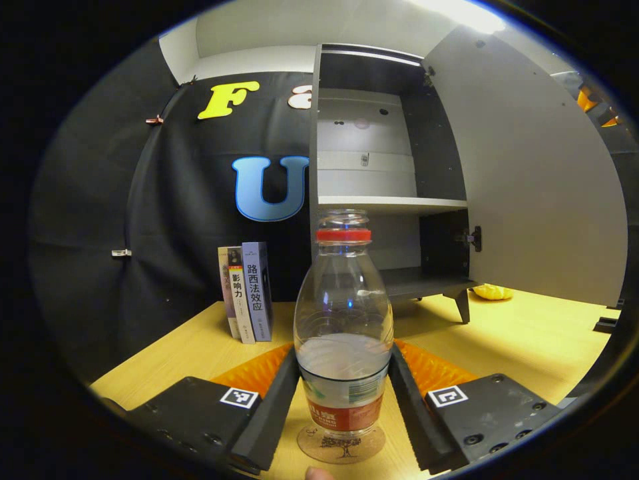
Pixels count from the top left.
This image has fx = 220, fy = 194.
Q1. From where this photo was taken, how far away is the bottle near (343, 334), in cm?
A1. about 9.6 centimetres

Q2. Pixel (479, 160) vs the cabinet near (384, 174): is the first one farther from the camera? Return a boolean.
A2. false

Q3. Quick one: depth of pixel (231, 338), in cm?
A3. about 45.0 centimetres

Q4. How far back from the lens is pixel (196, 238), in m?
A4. about 0.755 metres

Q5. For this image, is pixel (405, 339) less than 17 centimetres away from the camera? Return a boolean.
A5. false

